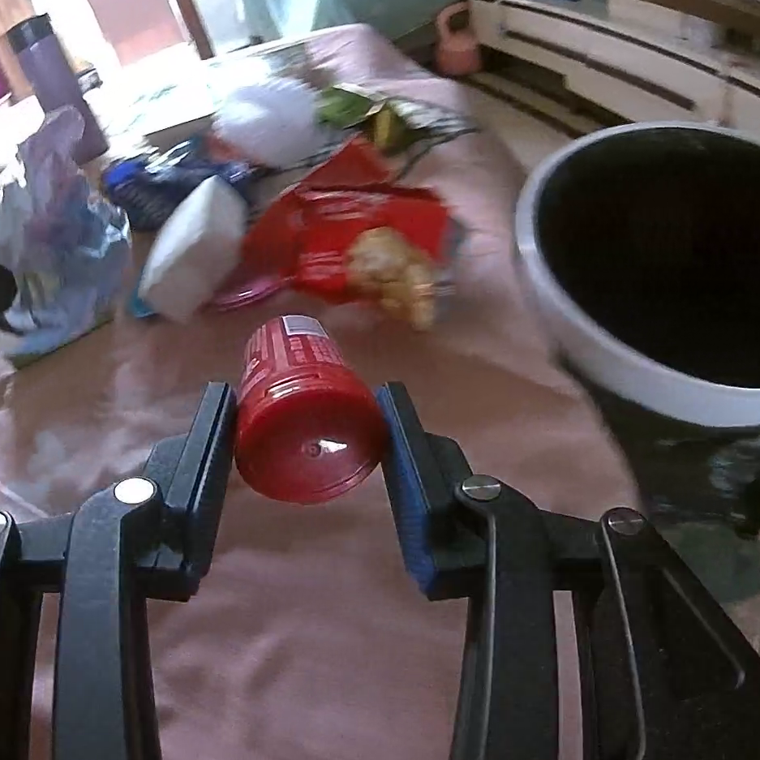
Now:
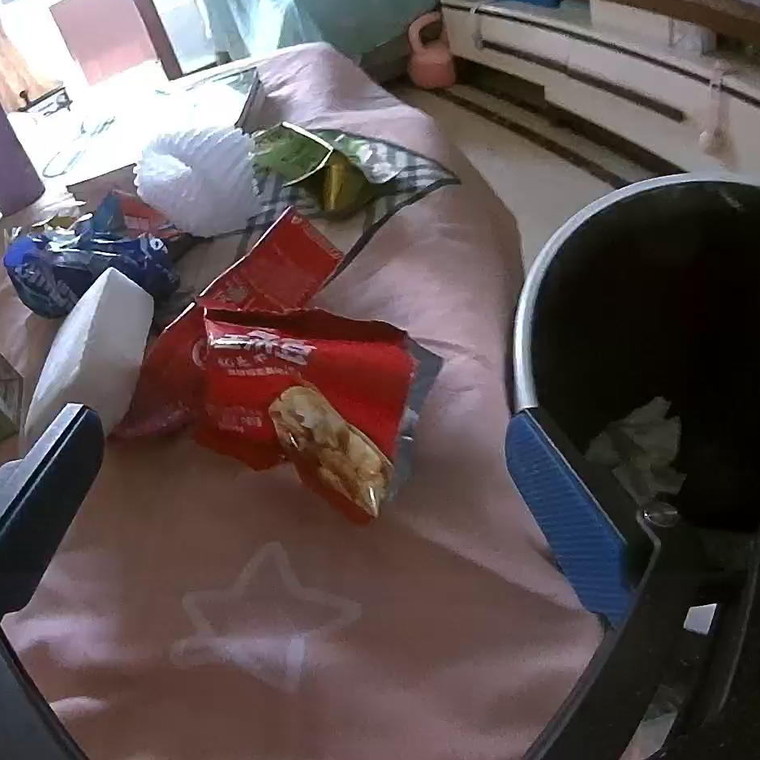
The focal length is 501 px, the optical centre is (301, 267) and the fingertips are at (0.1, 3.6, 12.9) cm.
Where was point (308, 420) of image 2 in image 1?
[376, 262]
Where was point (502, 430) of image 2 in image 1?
[513, 278]
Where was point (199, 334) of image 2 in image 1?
[295, 207]
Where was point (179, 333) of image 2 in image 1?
[275, 213]
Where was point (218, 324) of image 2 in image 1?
[316, 192]
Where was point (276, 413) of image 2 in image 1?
[354, 257]
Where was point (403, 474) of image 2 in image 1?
[443, 310]
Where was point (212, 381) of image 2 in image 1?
[310, 232]
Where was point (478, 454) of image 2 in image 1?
[496, 295]
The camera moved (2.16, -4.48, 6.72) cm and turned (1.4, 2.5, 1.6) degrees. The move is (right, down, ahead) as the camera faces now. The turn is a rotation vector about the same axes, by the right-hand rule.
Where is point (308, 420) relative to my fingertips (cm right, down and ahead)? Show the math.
Same point in image 1: (376, 262)
Lens distortion: small
Corrected for the turn = (376, 262) rotated by (-1.4, -2.5, -1.6) degrees = (354, 272)
Parallax in y = 272 - 420 = -148 px
Pixels from centre = 272 - 267 = 5 px
Depth = (focal length * move down - pixels from centre * move ahead) / parallax = (501 * (-4.48) - 5 * 6.72) / (-148) = (-2244.48 - 33.6) / (-148) = -2278.08 / (-148) = 15.4 cm
Right of the camera ~ 0.2 cm
Down from the camera ~ 4.9 cm
From the fingertips = (right, down, depth) - fingertips = (0.2, 4.9, 15.4) - (0.1, 3.6, 12.9) = (0.1, 1.3, 2.5) cm
Would closing now pinch that exact spot? no
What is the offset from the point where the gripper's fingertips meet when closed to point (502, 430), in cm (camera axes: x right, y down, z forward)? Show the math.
Same point in image 1: (513, 278)
Lens distortion: too large to triangulate
Estimated depth ~ 14.7 cm
Right of the camera ~ 6.5 cm
Down from the camera ~ 5.3 cm
From the fingertips = (right, down, depth) - fingertips = (6.5, 5.3, 14.7) - (0.1, 3.6, 12.9) = (6.4, 1.7, 1.8) cm
Would closing now pinch that exact spot? no
